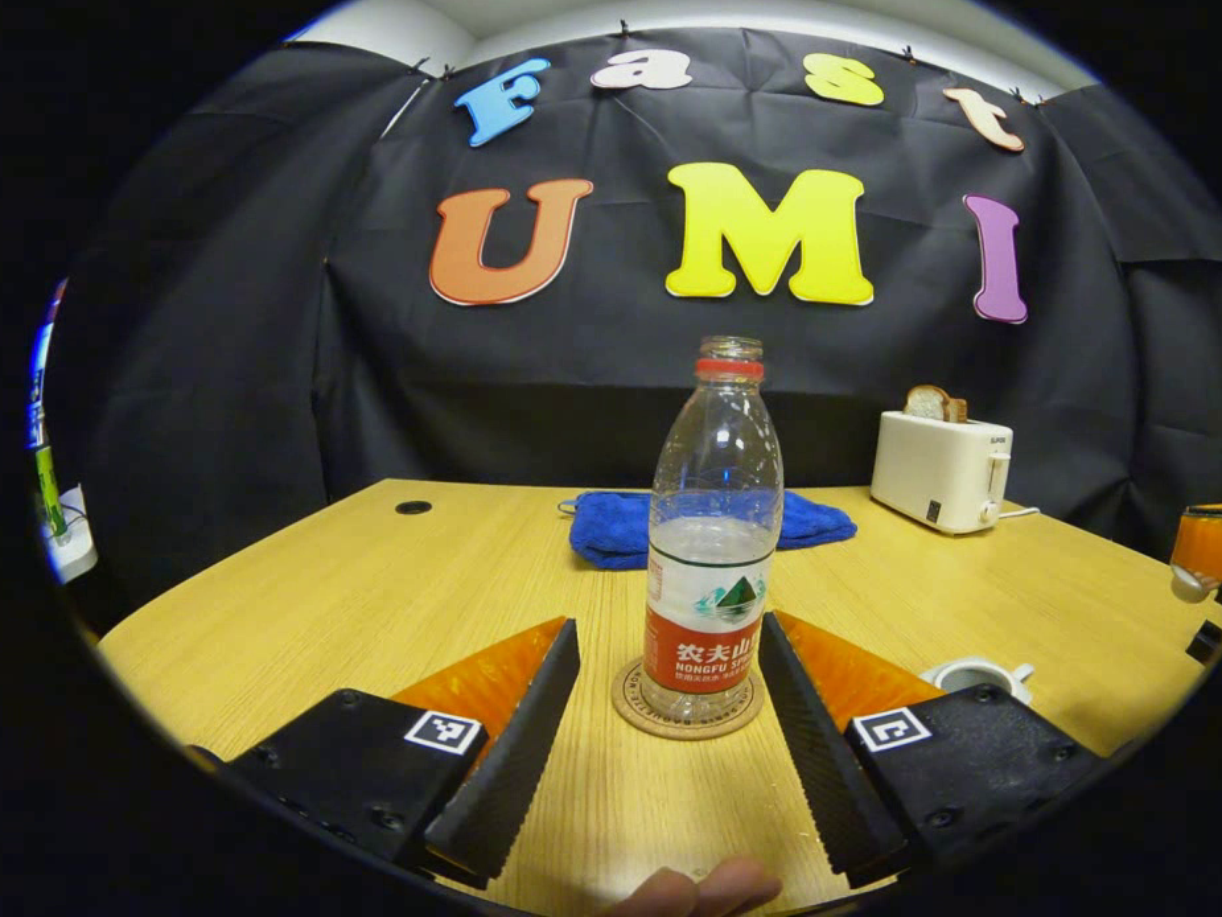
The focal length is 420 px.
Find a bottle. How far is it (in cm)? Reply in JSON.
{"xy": [716, 492], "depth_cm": 15.7}
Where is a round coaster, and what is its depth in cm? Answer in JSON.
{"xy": [629, 700], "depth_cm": 19.0}
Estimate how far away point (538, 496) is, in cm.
58.2
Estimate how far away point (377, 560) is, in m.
0.327
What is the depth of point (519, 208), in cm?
57.3
